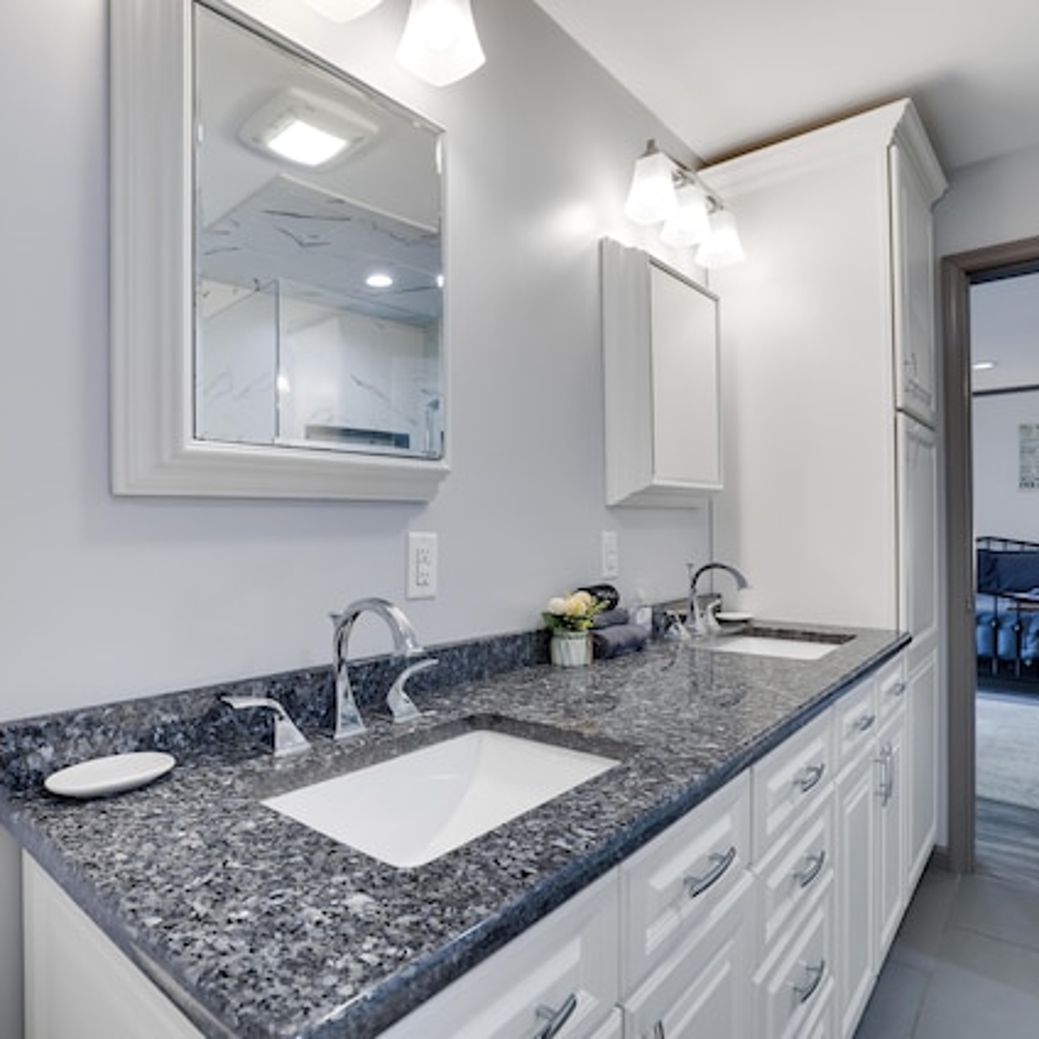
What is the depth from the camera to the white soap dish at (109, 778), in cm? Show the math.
Edges: (44, 789), (176, 763)
True size parallel to the image plane ~ 15.7 cm
Apparent size = sqrt((176 - 44)**2 + (789 - 763)**2) = 135 px
Focal length ~ 720 px
Distance from the camera = focal length * true size / apparent size = 720 * 15.7 / 135 = 83.7 cm
